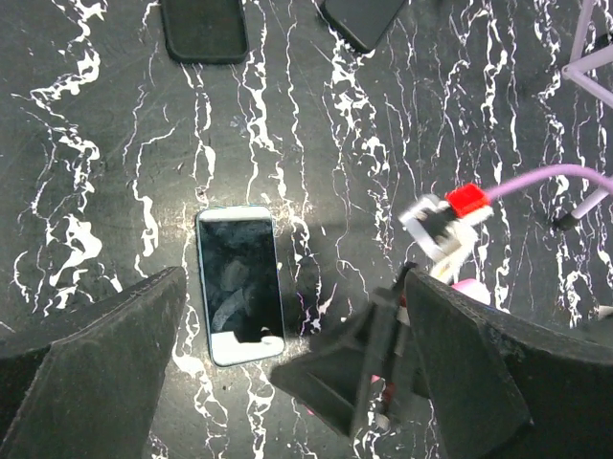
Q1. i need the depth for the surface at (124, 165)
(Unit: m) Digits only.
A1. 0.325

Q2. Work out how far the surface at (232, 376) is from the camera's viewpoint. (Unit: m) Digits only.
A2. 0.348

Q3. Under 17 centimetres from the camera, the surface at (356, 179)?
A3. no

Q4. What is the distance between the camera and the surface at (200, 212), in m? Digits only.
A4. 0.345

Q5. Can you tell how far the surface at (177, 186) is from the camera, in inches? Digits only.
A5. 13.4

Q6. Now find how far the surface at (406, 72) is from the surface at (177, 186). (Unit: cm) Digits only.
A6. 29.9

